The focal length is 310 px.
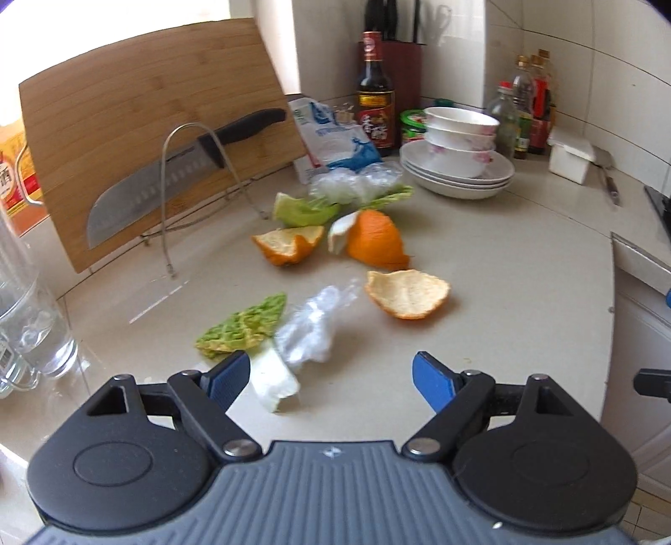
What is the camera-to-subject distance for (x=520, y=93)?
481 millimetres

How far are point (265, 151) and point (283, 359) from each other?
29.8 cm

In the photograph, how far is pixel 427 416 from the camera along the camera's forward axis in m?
0.196

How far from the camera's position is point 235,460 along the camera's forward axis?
5.6cm

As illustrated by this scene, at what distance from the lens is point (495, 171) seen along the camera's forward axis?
1.387 feet

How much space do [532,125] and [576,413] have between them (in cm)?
75.2

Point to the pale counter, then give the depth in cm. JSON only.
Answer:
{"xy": [524, 268], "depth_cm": 30.1}

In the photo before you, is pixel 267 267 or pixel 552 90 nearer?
pixel 267 267

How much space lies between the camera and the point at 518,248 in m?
0.328

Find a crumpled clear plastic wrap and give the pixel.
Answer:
(313, 327)

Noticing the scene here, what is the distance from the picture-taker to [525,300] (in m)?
0.266

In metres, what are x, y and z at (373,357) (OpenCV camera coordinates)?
(0.032, 0.059, 0.236)

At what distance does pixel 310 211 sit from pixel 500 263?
21.5 cm

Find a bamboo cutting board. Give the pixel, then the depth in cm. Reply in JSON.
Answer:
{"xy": [139, 138], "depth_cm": 27.8}

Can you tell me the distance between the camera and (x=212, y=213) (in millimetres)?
427

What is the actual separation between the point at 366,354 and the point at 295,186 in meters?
0.325

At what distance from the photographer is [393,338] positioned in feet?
0.816

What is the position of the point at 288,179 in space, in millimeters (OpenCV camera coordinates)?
(-72, -171, 499)

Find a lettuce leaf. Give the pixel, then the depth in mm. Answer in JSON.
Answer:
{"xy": [306, 210], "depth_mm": 323}

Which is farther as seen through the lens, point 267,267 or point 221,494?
point 267,267

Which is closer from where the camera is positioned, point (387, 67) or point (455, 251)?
point (455, 251)

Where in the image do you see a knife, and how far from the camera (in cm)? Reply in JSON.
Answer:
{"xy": [168, 185], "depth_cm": 30.8}
